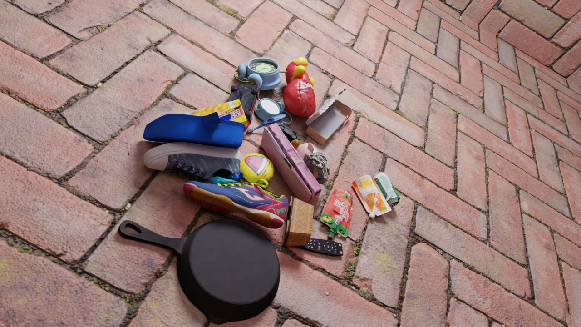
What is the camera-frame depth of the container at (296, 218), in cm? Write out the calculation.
Opposite edges: (298, 198), (290, 246)
True size parallel to the image plane ≈ 11.5 cm
Apparent size = √((298 − 290)² + (246 − 198)²) = 49 px
Focal length ≈ 420 px
Depth = focal length × true size ÷ apparent size = 420 × 11.5 ÷ 49 = 98.6 cm
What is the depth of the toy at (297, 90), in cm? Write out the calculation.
Opposite edges: (298, 56), (303, 117)
True size parallel to the image plane ≈ 19.1 cm
Apparent size = √((303 − 298)² + (117 − 56)²) = 61 px
Depth = focal length × true size ÷ apparent size = 420 × 19.1 ÷ 61 = 131.5 cm
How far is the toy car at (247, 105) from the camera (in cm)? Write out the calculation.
Opposite edges: (256, 87), (245, 128)
True size parallel to the image plane ≈ 12.2 cm
Apparent size = √((256 − 245)² + (128 − 87)²) = 42 px
Depth = focal length × true size ÷ apparent size = 420 × 12.2 ÷ 42 = 122.0 cm
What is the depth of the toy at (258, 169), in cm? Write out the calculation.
Opposite edges: (240, 168), (273, 168)
True size parallel to the image plane ≈ 8.7 cm
Apparent size = 273 − 240 = 33 px
Depth = focal length × true size ÷ apparent size = 420 × 8.7 ÷ 33 = 110.7 cm
